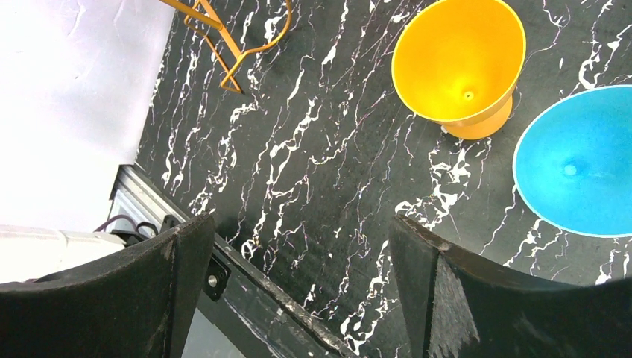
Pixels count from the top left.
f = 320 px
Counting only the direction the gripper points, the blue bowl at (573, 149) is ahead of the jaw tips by 99 mm.
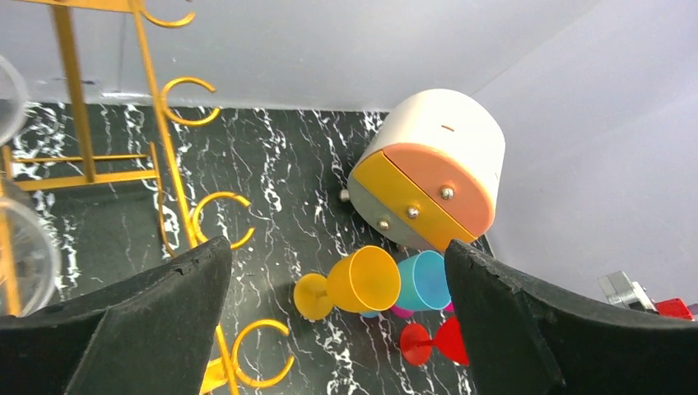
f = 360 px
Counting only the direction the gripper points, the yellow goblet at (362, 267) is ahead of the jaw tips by 174 mm.
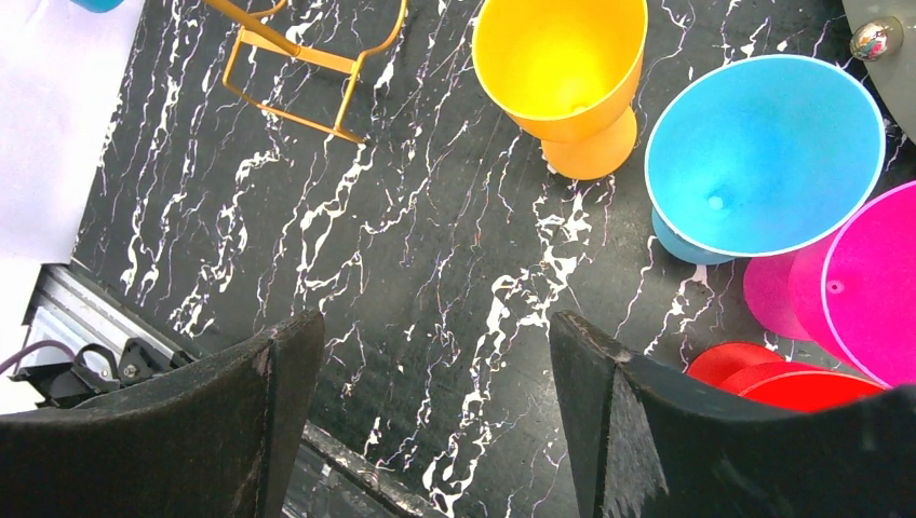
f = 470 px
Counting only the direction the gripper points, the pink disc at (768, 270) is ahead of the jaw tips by 118 mm.
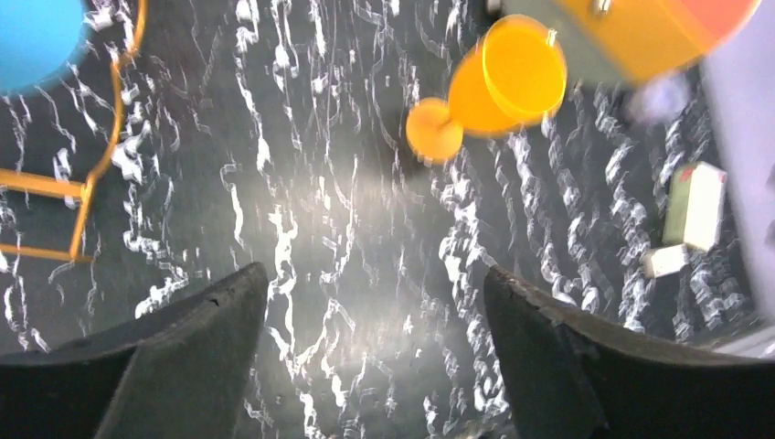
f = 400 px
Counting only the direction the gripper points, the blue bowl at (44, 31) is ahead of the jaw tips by 106 mm.
